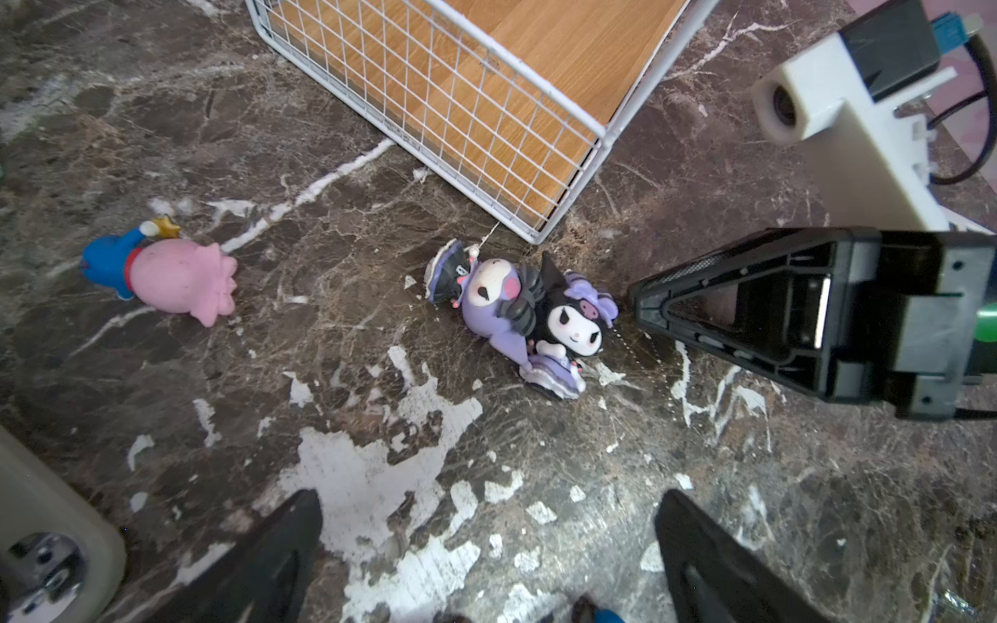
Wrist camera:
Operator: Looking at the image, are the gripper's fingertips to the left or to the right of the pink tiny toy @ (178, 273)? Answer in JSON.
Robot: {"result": "right"}
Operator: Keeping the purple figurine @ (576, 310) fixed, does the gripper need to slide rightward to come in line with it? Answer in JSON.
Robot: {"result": true}
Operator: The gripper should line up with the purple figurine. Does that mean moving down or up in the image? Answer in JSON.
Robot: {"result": "up"}
